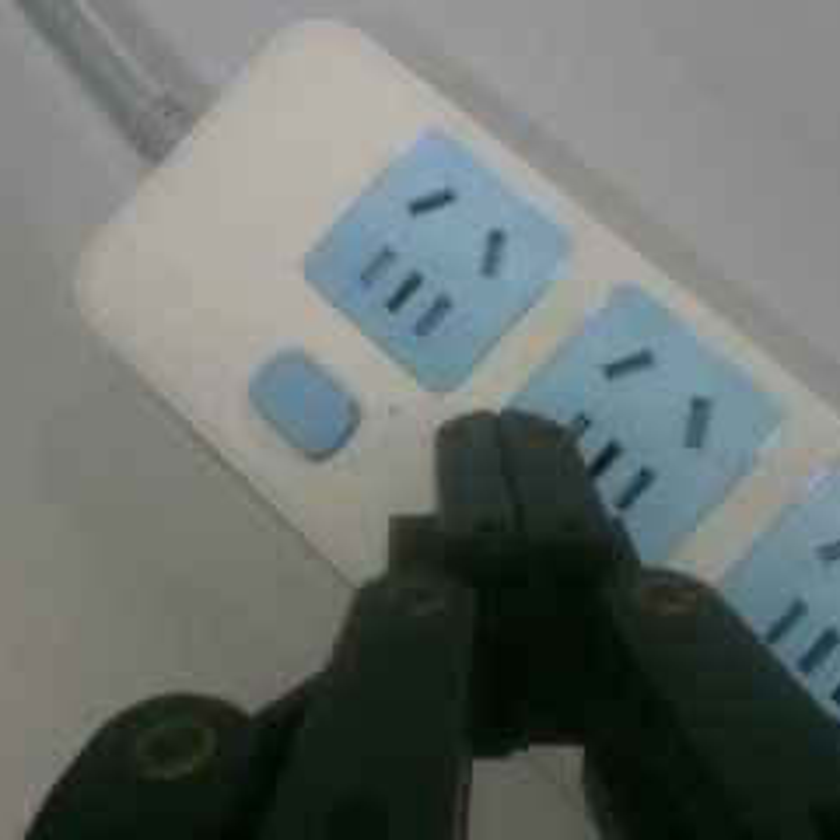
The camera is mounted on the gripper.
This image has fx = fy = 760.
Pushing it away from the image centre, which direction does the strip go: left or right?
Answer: Left
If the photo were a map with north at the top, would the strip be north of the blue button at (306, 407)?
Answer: Yes
